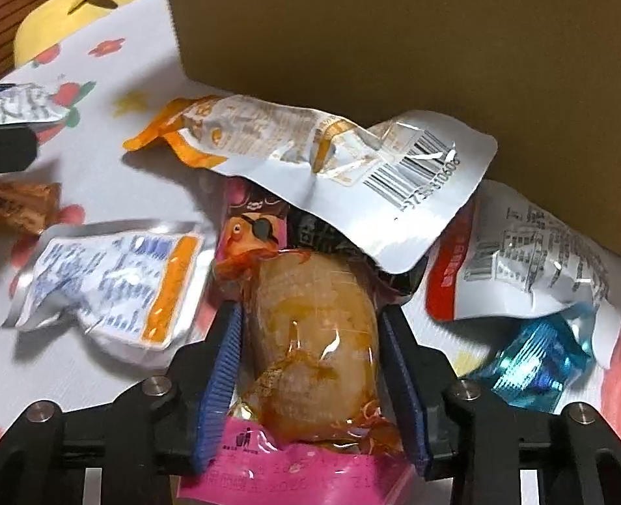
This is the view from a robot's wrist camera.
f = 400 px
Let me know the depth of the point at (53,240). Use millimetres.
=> 149 millimeters
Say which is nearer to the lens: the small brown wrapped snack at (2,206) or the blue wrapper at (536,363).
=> The blue wrapper
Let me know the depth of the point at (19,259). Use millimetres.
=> 149 millimeters
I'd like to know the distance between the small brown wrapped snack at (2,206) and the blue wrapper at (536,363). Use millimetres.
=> 226 millimeters
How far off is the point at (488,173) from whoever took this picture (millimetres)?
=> 155 millimeters
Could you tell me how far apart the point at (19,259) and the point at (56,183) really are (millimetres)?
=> 47 millimeters
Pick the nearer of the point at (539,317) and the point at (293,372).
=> The point at (293,372)
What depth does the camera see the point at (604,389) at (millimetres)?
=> 110 millimeters
